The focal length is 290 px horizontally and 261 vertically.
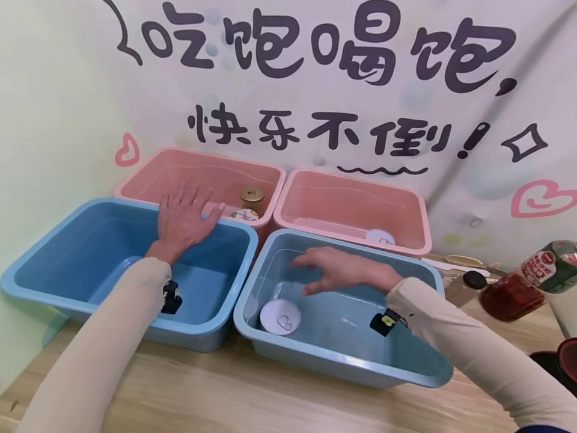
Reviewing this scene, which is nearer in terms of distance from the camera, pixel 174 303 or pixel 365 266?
pixel 365 266

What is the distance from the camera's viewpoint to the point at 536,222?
24.29 inches

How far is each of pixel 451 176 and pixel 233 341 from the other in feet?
1.940

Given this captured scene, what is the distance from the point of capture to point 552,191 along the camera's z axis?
55.8 centimetres

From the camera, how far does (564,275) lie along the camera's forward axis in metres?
0.498

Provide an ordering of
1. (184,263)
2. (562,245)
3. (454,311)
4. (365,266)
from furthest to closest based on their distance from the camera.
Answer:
(184,263) > (562,245) > (365,266) > (454,311)

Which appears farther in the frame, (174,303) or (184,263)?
(184,263)

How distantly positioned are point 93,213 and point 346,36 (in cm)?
54.3

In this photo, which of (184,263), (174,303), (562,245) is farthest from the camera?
(184,263)

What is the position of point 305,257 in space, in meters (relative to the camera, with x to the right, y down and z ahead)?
(0.027, 0.071, 0.449)

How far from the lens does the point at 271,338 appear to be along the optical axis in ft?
1.319

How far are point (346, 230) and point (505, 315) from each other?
40.8 cm

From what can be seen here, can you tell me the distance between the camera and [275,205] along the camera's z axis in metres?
0.606

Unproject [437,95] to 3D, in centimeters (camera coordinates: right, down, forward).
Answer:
(26.7, -23.9, 50.4)

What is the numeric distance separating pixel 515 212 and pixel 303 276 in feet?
1.633

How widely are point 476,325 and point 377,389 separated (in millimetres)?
289

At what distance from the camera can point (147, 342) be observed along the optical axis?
0.552m

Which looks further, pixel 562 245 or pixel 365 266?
pixel 562 245

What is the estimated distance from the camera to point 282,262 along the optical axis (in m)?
0.603

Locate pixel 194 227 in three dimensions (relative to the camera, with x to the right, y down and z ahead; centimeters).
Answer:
(-16.3, 2.2, 50.7)

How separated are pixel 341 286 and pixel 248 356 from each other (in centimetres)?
27.4

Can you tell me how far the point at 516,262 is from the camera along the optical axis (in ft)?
2.282

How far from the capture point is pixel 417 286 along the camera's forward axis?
361 mm
